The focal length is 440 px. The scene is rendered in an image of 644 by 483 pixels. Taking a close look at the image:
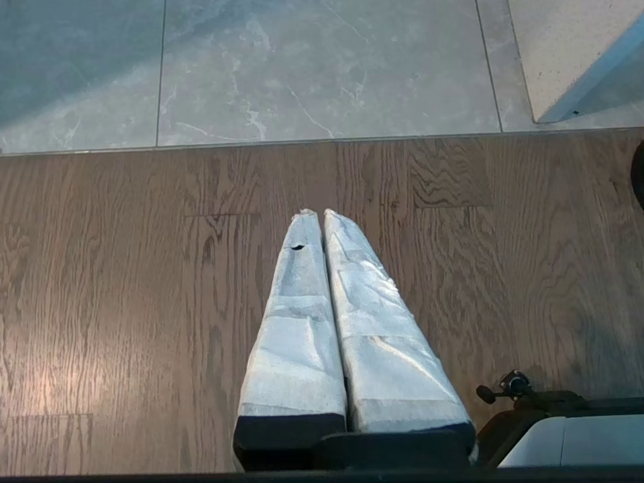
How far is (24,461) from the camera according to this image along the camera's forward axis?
1.973 feet

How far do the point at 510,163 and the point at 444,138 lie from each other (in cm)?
12.2

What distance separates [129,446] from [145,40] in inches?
29.06

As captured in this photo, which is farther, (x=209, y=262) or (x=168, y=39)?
(x=168, y=39)

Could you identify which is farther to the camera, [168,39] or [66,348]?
[168,39]

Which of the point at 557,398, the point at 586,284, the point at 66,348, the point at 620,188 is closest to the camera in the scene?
the point at 557,398

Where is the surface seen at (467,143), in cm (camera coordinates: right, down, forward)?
(25.6, -17.4, 80.9)

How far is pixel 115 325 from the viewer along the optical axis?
0.667 metres

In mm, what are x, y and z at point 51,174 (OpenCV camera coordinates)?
(-484, -120, 734)

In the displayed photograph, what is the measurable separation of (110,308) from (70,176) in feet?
0.838

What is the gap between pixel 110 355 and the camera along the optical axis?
653 millimetres

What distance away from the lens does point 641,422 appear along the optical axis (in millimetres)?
438

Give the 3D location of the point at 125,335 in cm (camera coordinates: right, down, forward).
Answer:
(-31.4, 15.0, 66.4)

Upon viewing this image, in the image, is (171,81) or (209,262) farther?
(171,81)

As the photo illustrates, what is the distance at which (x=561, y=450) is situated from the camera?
0.425m

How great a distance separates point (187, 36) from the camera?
0.844 metres

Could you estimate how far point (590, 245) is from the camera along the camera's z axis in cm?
76.8

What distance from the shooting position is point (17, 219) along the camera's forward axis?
70.5cm

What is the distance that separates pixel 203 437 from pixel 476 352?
1.444 feet

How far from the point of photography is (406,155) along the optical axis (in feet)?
2.607

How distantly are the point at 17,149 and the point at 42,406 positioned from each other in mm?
455

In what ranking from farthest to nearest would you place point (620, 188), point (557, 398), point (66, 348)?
1. point (620, 188)
2. point (66, 348)
3. point (557, 398)

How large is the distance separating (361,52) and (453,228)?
0.383 m
